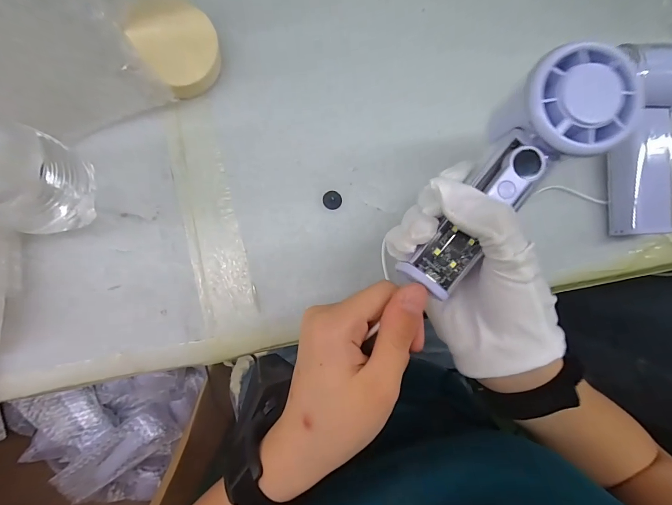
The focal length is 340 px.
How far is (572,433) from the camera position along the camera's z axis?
0.230 metres

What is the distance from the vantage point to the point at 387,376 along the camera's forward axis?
165 mm

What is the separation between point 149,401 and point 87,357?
561 millimetres

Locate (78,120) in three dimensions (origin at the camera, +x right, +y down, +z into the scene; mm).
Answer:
(-180, -92, 235)

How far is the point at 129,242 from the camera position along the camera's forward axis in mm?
253

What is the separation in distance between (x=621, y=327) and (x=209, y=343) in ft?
1.550

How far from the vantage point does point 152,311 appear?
9.83 inches

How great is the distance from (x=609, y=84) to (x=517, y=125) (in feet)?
0.140

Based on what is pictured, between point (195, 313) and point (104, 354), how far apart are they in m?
0.068

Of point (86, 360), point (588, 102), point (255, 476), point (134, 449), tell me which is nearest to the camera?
point (588, 102)

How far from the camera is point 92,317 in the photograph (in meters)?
0.246

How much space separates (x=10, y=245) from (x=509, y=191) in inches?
12.48

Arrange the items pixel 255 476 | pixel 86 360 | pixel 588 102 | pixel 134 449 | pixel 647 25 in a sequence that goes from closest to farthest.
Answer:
pixel 588 102, pixel 255 476, pixel 86 360, pixel 647 25, pixel 134 449

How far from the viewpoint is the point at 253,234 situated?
0.864 feet

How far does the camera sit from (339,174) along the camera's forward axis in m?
0.275

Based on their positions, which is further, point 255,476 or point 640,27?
point 640,27

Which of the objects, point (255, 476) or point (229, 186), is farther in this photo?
point (229, 186)

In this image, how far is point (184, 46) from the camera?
0.243 metres

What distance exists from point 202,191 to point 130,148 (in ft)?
0.201

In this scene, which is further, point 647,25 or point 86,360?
point 647,25

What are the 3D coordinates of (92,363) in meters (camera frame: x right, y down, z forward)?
(-0.175, 0.080, 0.241)

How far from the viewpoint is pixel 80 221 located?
247 mm

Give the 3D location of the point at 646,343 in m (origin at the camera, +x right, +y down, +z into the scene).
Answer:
(0.356, 0.104, 0.385)
